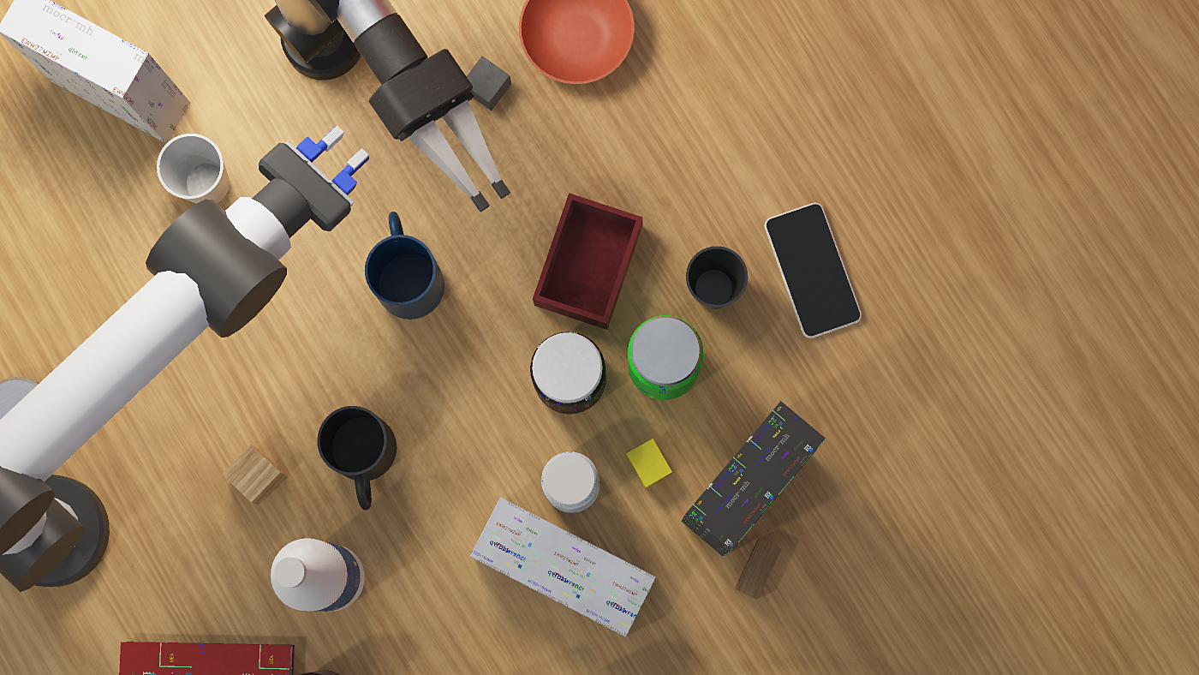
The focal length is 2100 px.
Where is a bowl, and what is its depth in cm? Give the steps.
Pixel: (576, 37)
Endpoints: (521, 41), (631, 41)
Span in pixels = 631 - 521 = 110 px
Physical span: about 12.9 cm
Depth = focal length * physical span / span in pixels = 2100 * 12.9 / 110 = 246.3 cm
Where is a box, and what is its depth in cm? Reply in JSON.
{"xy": [95, 65], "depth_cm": 225.3}
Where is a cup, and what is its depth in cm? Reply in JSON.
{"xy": [716, 277], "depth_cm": 243.3}
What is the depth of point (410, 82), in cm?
214.7
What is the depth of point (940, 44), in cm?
247.0
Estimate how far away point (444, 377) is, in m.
2.426
